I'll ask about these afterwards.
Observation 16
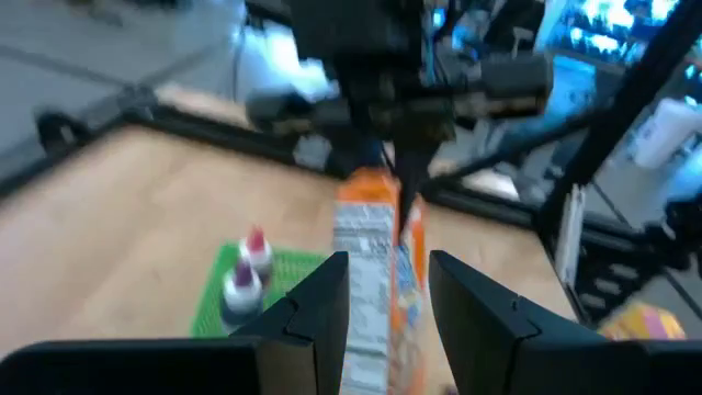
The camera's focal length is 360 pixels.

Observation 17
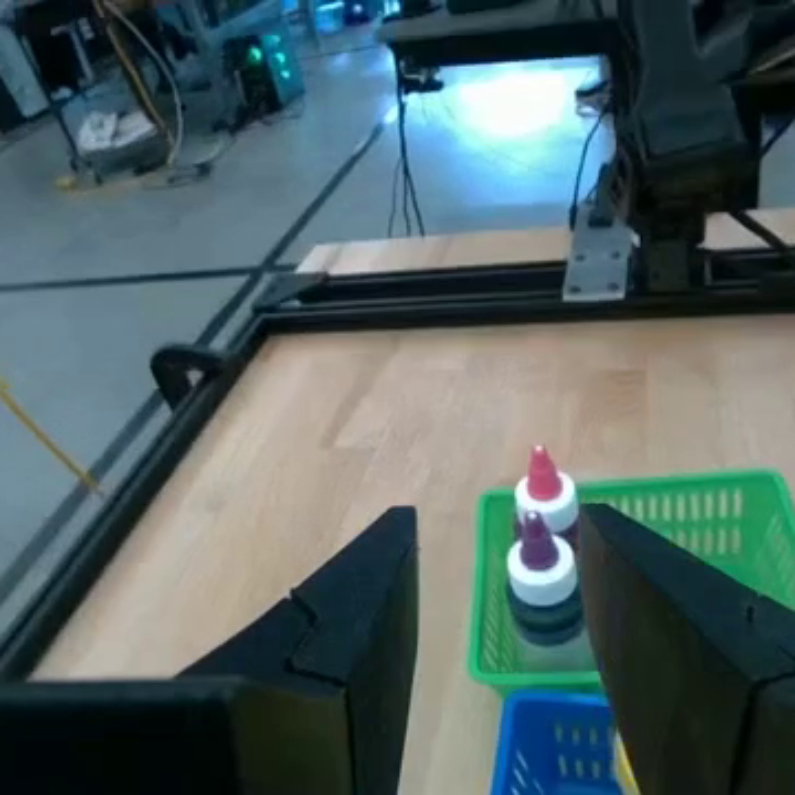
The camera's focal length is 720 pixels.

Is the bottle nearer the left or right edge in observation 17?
Right
